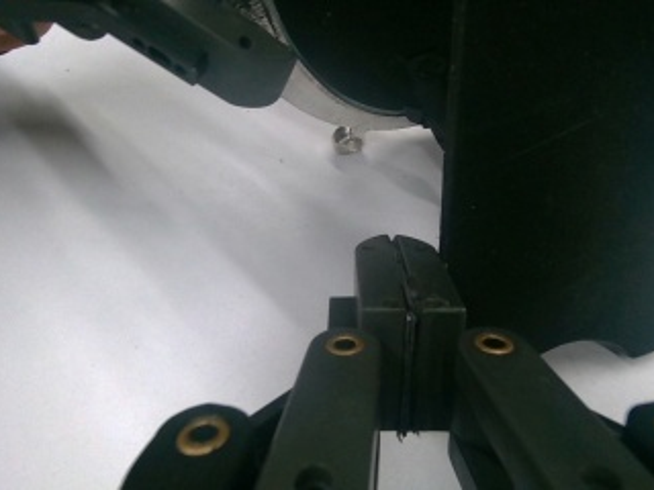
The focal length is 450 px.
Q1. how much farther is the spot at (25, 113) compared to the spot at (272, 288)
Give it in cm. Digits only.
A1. 6.9

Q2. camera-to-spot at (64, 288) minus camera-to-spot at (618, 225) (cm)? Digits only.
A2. 6.6

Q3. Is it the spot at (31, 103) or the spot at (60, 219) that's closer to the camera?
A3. spot at (60, 219)

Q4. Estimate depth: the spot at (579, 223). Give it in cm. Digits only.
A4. 8.3

